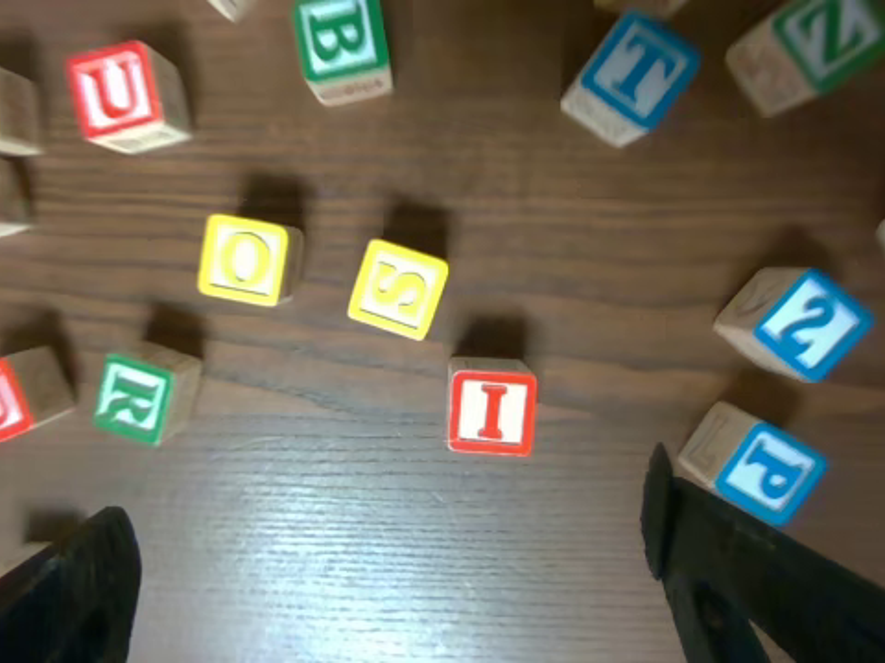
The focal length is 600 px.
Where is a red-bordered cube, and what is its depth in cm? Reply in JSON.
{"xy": [491, 383], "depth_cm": 21.7}
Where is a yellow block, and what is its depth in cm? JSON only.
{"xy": [402, 279], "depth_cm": 21.4}
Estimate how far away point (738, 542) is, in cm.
7.4
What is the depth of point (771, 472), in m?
0.21
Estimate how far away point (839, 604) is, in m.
0.06
